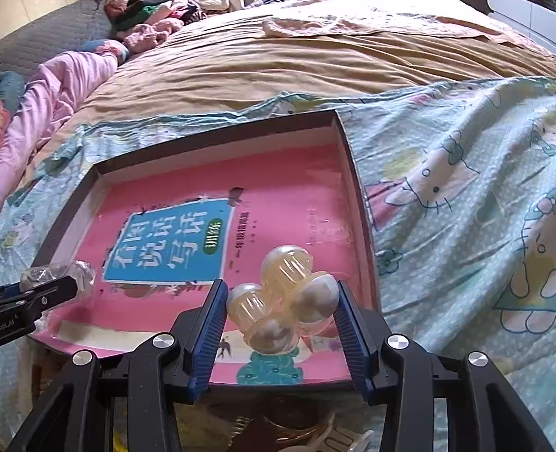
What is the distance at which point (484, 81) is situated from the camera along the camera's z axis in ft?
0.929

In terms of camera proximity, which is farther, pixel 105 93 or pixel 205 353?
pixel 105 93

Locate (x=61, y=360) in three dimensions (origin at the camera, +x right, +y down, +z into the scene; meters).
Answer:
(-0.179, 0.113, 0.161)

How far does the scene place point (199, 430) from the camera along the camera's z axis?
11.7 centimetres

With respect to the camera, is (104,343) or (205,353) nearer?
(205,353)

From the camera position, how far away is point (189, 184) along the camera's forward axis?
27.7cm

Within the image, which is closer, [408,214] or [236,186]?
[408,214]

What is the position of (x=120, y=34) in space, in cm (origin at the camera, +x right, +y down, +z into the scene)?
(-115.6, -138.2, 145.7)

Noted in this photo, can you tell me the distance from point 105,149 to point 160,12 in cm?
165.0

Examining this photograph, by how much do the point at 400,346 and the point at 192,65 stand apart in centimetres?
73.3

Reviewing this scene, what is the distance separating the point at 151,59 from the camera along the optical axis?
34.95 inches

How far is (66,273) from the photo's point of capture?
0.593ft

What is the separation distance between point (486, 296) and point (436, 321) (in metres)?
0.036

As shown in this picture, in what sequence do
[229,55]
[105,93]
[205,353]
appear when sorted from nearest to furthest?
[205,353] < [229,55] < [105,93]

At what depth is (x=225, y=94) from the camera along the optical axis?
16.74 inches

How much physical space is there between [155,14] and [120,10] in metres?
0.381

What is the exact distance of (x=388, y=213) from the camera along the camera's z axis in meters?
0.194

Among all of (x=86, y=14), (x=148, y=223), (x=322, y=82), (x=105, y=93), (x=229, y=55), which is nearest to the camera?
(x=148, y=223)

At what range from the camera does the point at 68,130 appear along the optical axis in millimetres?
618

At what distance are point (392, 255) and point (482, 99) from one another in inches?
9.22

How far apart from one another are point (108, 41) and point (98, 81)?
337mm

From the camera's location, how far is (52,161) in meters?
0.446

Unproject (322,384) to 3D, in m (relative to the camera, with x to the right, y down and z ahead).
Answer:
(0.019, 0.068, 0.106)
